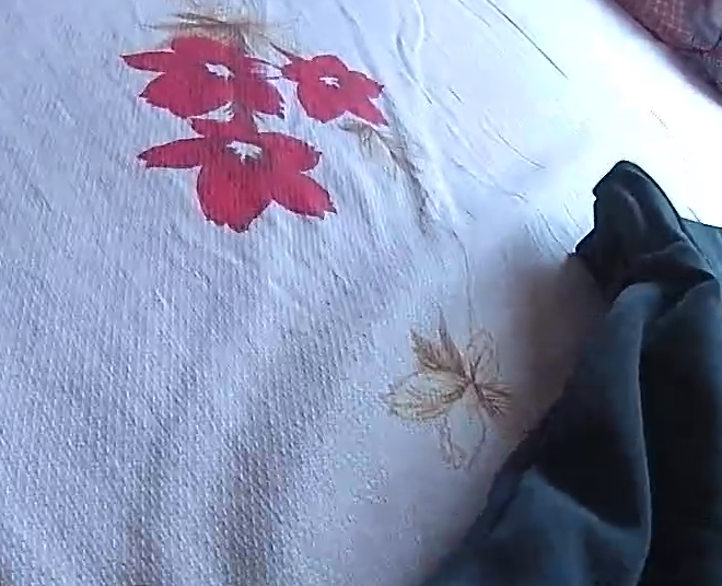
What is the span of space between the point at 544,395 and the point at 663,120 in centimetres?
47.2

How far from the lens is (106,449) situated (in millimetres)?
122

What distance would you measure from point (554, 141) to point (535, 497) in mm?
252

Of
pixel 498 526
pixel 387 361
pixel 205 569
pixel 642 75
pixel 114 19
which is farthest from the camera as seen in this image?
pixel 642 75

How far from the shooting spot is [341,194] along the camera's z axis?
213mm

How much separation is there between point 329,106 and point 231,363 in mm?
128

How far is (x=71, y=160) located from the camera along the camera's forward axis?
0.164 m

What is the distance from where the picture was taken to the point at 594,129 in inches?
16.36

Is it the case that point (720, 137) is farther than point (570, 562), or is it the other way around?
point (720, 137)

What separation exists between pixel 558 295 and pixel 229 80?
142 mm

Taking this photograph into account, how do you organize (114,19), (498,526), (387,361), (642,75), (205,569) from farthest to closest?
(642,75) → (114,19) → (387,361) → (498,526) → (205,569)

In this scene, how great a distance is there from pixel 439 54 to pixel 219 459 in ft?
0.903

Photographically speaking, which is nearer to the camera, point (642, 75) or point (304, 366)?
point (304, 366)

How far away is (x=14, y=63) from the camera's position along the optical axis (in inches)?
6.93

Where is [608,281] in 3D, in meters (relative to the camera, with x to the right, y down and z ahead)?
(0.099, -0.007, 0.259)

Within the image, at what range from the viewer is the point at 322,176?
0.700ft

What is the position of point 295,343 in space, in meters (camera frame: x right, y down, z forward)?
(-0.016, 0.012, 0.163)

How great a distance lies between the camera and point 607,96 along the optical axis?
49.5cm

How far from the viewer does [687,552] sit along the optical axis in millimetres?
148

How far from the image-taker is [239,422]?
0.141 m

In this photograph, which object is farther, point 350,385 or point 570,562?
point 350,385

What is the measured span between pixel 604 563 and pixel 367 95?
7.81 inches

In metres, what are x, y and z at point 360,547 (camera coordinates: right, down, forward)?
(0.000, 0.054, 0.137)
